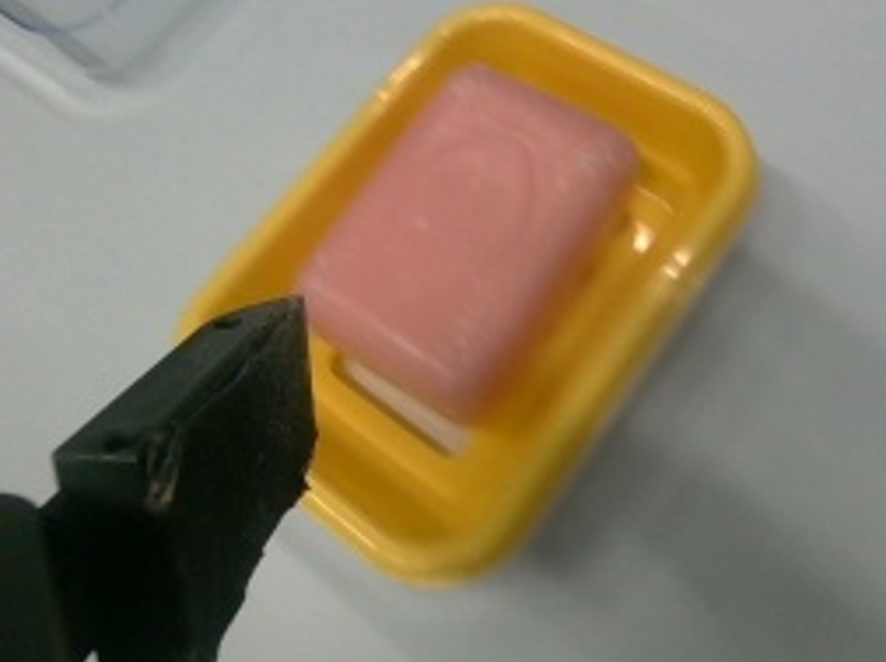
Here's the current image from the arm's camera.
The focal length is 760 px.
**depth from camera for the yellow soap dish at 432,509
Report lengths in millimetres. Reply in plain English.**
Looking through the camera, the yellow soap dish at 432,509 is about 172 mm away.

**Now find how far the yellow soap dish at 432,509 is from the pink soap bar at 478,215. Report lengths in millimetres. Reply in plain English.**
Between the pink soap bar at 478,215 and the yellow soap dish at 432,509, the distance is 67 mm.

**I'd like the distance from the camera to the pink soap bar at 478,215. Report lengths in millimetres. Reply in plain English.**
Looking through the camera, the pink soap bar at 478,215 is about 168 mm away.

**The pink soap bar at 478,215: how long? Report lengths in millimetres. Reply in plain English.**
Along its longest axis, the pink soap bar at 478,215 measures 75 mm.

